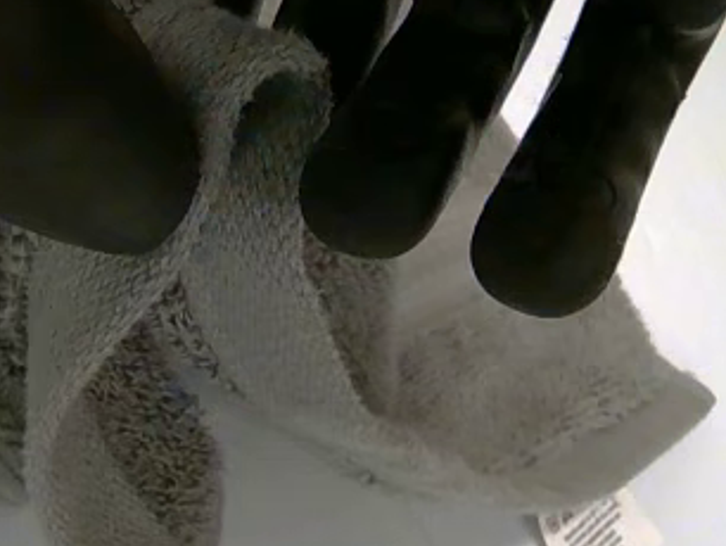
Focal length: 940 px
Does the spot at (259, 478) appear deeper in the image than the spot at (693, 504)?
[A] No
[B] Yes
A
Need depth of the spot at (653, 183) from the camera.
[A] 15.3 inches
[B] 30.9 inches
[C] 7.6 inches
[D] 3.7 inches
A
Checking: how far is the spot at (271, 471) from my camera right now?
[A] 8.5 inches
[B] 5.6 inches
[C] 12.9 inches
A
